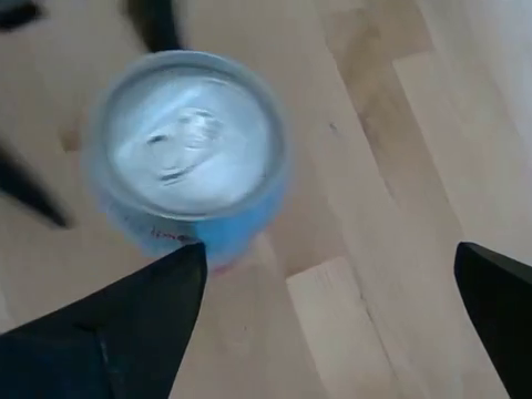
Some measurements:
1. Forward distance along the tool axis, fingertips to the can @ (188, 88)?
The can @ (188, 88) is 27 mm ahead.
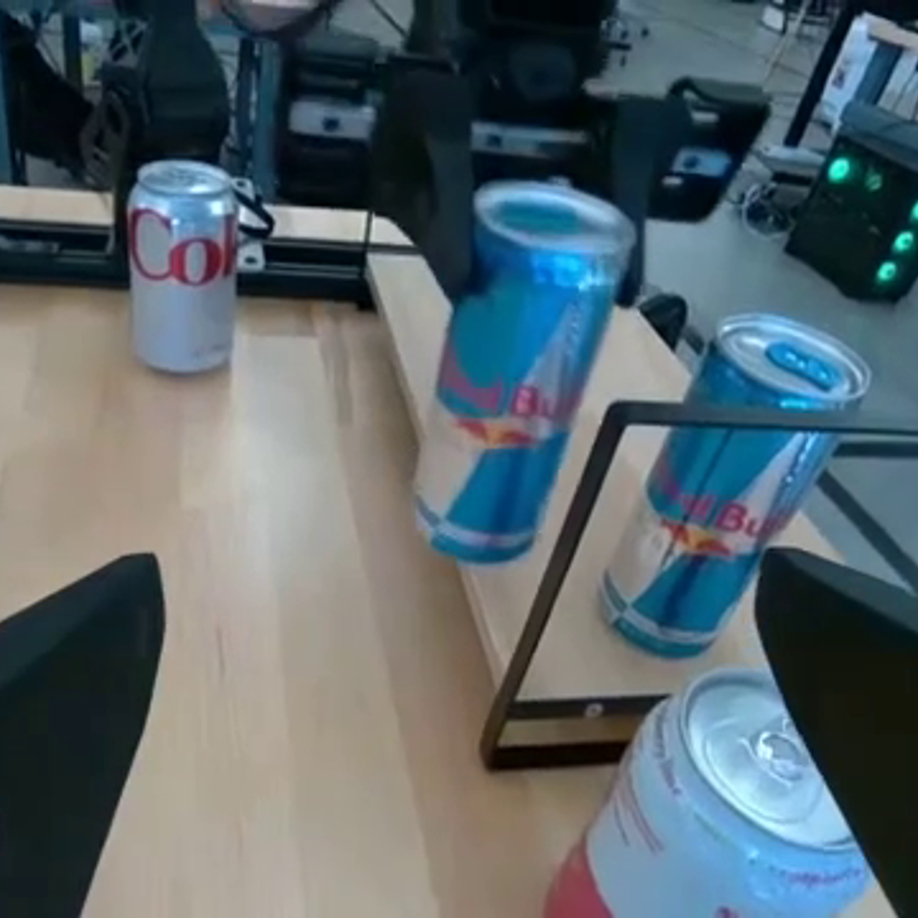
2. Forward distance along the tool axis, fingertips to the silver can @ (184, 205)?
The silver can @ (184, 205) is 398 mm ahead.
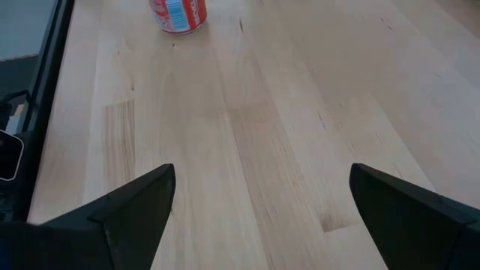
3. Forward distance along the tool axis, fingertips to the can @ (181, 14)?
The can @ (181, 14) is 228 mm ahead.
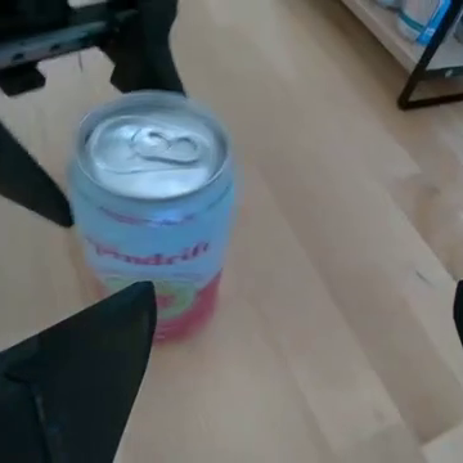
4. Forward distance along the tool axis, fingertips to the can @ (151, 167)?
The can @ (151, 167) is 49 mm ahead.
